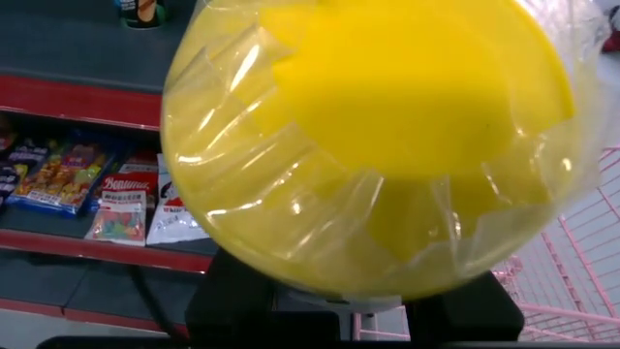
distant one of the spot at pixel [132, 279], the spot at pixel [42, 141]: The spot at pixel [132, 279]
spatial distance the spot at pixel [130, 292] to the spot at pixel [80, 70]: 85.8 centimeters
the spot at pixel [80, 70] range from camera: 37.4 centimeters
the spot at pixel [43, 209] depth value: 70.2 centimeters
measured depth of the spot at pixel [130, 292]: 101.3 centimeters
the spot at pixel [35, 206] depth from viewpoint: 70.0 centimeters
